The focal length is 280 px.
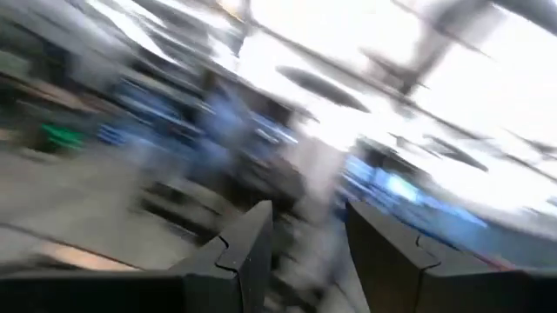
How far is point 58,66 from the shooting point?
3.741m

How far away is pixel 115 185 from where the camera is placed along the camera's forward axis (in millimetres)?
3538

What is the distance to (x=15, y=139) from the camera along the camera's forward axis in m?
3.484

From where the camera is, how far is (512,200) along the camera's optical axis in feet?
12.177

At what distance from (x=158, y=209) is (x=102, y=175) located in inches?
125.52

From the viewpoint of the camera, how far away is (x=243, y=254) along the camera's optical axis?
0.065 m

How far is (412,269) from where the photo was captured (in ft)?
0.201

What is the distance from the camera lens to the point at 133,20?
12.630 feet

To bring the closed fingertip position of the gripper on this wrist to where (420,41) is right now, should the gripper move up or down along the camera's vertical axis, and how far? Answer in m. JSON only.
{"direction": "up", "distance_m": 1.293}

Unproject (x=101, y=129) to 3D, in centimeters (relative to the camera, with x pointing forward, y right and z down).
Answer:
(394.5, -252.9, -42.9)

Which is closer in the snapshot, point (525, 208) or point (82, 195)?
point (82, 195)

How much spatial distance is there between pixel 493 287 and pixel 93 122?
4718mm

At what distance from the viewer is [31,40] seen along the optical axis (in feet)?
11.664

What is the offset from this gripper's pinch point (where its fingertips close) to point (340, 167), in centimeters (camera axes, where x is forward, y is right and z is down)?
(374.0, 80.7, 8.9)

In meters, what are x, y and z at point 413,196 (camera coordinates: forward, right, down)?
(3.814, 1.807, 0.509)

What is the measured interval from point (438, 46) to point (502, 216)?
243.3 cm

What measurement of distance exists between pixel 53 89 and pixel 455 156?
545.0 centimetres

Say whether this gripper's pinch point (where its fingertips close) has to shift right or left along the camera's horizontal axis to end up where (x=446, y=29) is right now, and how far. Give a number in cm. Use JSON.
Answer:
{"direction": "right", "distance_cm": 164.9}

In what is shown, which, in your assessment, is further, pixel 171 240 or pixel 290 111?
pixel 290 111

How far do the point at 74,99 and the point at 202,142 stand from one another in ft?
11.988

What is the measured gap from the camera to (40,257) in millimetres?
680

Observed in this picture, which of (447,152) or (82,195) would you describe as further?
(447,152)

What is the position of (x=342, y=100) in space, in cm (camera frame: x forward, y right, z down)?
(386.0, 84.4, -80.9)

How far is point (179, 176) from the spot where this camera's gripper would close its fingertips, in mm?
1179

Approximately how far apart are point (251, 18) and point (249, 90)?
0.907 meters
